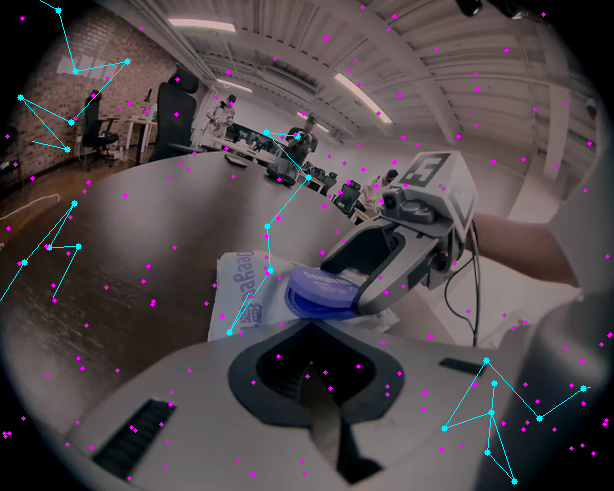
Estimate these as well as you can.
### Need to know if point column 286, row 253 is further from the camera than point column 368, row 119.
Nope

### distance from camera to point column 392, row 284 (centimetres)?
10.1 cm

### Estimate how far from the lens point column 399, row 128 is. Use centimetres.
247.5 cm

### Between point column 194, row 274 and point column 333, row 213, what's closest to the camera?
Point column 194, row 274

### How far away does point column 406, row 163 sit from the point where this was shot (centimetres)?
234.0 cm

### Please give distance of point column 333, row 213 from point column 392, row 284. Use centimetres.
64.0 cm

